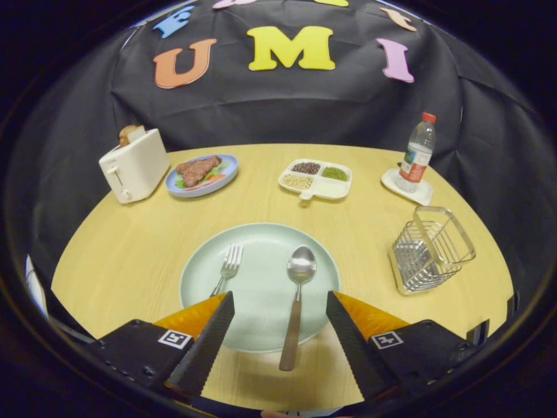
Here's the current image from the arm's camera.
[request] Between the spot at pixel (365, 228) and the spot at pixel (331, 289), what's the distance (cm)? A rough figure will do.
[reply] Roughly 15 centimeters
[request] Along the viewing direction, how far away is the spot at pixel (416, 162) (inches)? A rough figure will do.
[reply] Roughly 13 inches
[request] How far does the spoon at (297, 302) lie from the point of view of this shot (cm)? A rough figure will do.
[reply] Roughly 20 centimeters
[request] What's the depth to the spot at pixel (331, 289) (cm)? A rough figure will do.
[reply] Roughly 20 centimeters
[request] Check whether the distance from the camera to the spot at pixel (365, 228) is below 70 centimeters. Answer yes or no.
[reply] Yes
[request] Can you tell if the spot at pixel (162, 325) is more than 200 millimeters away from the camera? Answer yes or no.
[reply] No
